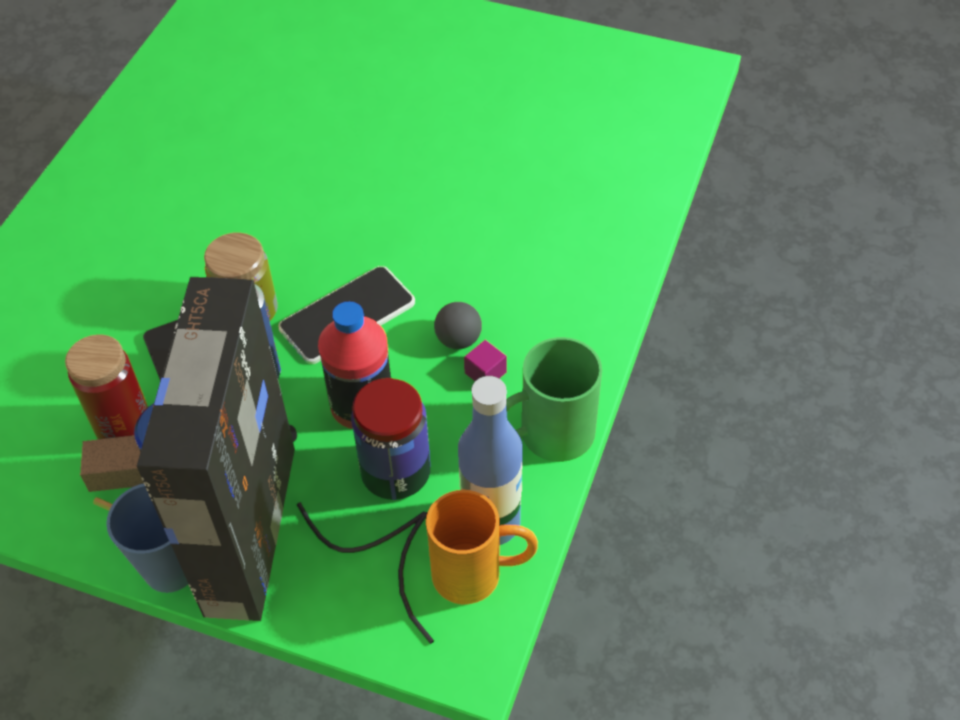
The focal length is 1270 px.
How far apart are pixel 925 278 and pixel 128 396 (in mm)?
1593

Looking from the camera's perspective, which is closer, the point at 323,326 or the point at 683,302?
the point at 323,326

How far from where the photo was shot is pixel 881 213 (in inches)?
96.17

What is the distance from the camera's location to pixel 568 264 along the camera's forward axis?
149.6cm

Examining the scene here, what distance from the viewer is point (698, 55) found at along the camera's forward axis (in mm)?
1713

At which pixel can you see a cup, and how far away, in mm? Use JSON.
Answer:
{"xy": [144, 533], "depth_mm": 1246}

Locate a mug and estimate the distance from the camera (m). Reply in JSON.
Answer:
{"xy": [557, 418], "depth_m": 1.268}

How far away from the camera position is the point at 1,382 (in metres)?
1.41

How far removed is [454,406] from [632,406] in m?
0.86

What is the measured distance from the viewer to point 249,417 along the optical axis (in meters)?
1.14

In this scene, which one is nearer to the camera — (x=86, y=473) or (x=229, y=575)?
(x=229, y=575)

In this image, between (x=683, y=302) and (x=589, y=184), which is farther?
(x=683, y=302)

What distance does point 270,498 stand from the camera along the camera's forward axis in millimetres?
1241

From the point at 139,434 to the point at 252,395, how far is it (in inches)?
6.22

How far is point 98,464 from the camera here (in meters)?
1.30

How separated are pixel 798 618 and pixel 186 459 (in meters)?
1.22

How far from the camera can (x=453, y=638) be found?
121.7 centimetres

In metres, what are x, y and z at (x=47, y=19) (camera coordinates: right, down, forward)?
(-0.964, -0.759, 2.827)

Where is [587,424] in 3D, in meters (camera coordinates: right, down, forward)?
(0.110, 0.066, 1.295)
